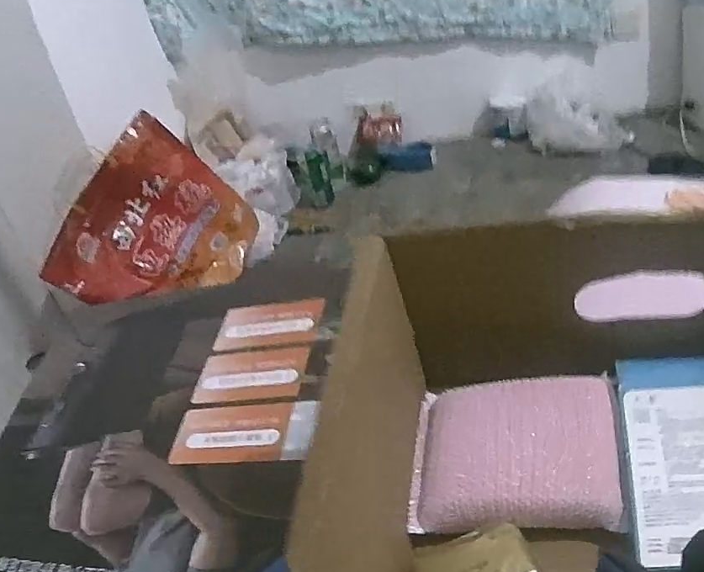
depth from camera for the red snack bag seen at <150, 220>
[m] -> Depth: 1.284 metres.
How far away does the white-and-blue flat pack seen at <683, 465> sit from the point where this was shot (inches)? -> About 10.2 inches from the camera.
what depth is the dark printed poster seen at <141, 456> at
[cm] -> Approximately 47.8 centimetres.
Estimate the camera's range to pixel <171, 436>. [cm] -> It's roughly 48.6 centimetres from the lens.
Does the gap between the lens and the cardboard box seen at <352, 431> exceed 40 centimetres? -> nope
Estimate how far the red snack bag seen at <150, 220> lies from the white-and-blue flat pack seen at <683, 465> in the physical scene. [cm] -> It's about 119.8 centimetres.
